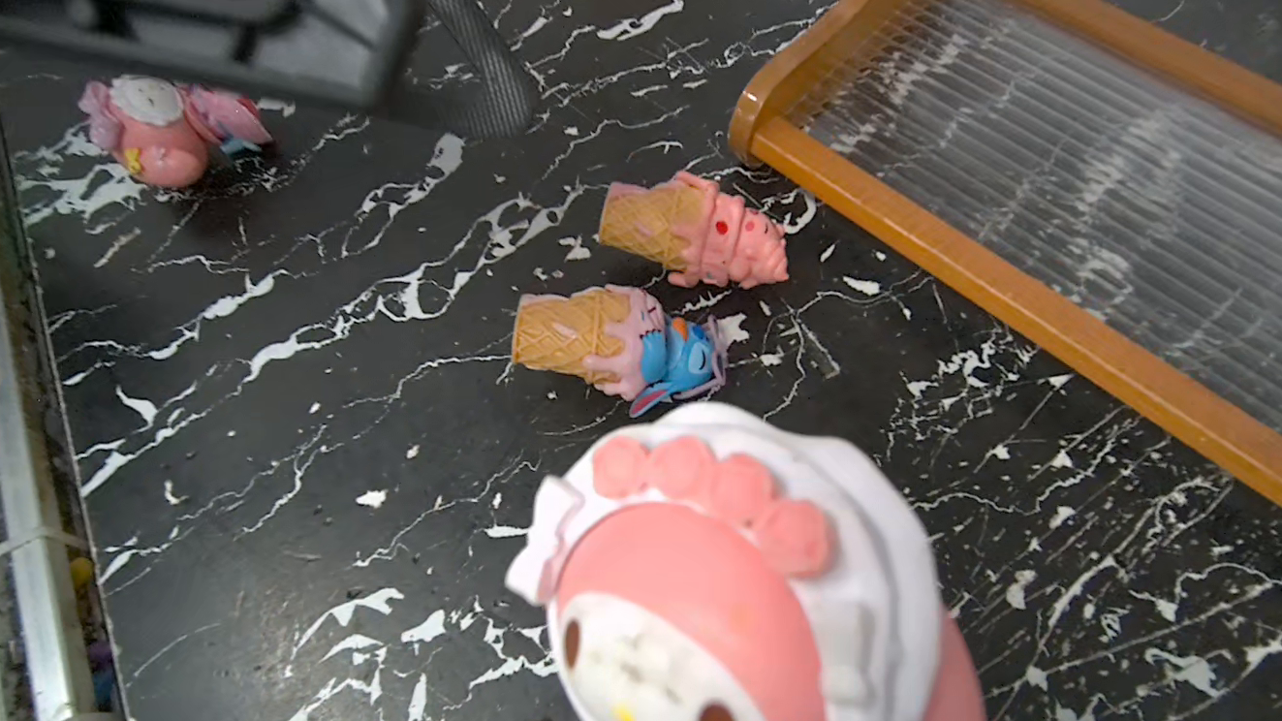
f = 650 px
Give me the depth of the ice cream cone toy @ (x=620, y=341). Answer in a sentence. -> The depth of the ice cream cone toy @ (x=620, y=341) is 22cm.
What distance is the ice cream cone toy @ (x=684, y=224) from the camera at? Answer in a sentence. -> The camera is separated from the ice cream cone toy @ (x=684, y=224) by 24cm.
